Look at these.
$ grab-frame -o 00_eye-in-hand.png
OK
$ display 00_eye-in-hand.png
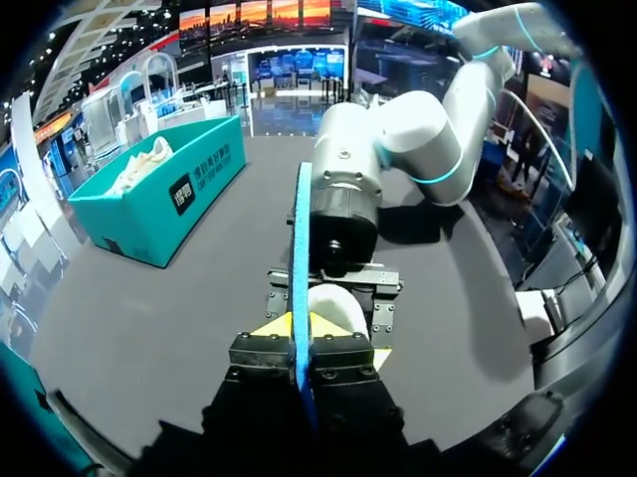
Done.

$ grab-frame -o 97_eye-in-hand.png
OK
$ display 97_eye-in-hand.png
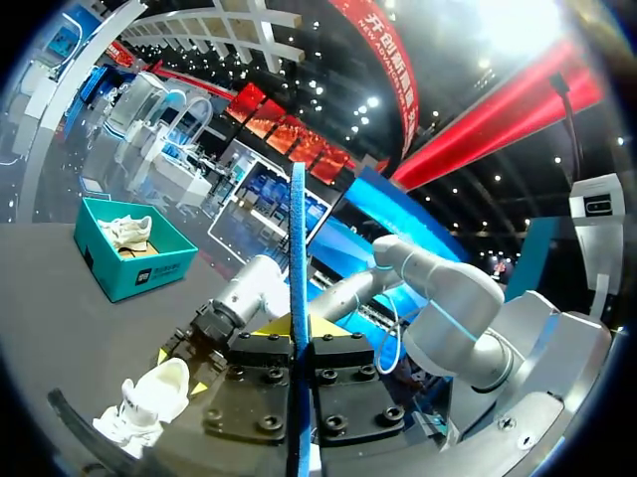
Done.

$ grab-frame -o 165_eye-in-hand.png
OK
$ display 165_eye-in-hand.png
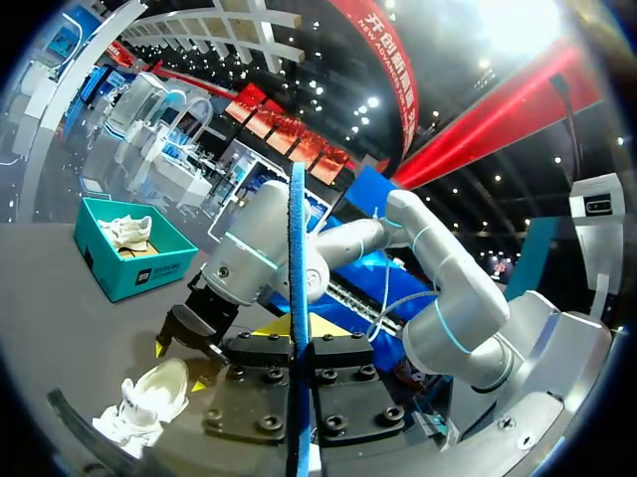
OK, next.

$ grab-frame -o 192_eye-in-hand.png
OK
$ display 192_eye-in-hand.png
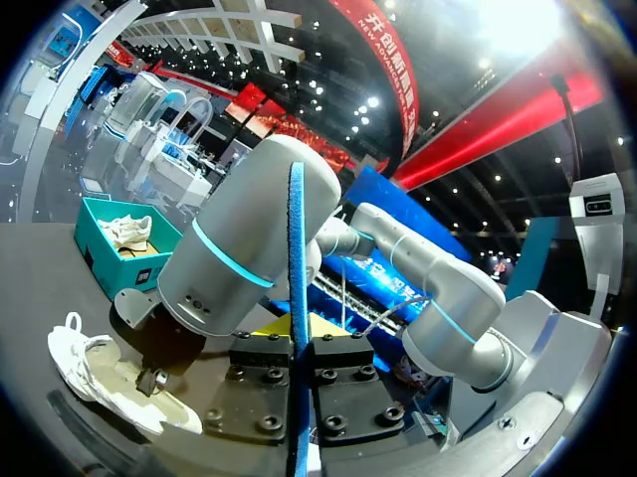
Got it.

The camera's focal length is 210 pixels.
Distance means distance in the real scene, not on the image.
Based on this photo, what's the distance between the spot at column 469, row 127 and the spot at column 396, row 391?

406.5 cm

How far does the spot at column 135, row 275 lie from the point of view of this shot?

39.4 cm

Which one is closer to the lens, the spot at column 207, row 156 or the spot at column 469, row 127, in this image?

the spot at column 469, row 127

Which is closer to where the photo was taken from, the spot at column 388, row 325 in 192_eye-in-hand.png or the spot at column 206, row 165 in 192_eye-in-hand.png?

the spot at column 388, row 325 in 192_eye-in-hand.png

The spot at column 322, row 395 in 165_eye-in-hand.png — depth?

6.0 cm

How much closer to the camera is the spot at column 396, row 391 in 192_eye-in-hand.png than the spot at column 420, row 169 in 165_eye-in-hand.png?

175.0 cm

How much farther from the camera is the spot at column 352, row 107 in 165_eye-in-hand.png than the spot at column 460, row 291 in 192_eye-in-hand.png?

407.2 cm

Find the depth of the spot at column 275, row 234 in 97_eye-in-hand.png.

531.0 cm

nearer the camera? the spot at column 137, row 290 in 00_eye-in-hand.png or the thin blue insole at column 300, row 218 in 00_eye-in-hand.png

the thin blue insole at column 300, row 218 in 00_eye-in-hand.png

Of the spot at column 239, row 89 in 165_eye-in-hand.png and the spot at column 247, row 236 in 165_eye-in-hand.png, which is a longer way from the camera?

the spot at column 239, row 89 in 165_eye-in-hand.png

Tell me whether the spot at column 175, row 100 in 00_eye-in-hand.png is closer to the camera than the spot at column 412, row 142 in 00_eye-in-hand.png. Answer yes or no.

no

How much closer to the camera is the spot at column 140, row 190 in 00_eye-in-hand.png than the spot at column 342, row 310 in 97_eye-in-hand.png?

25.1 cm

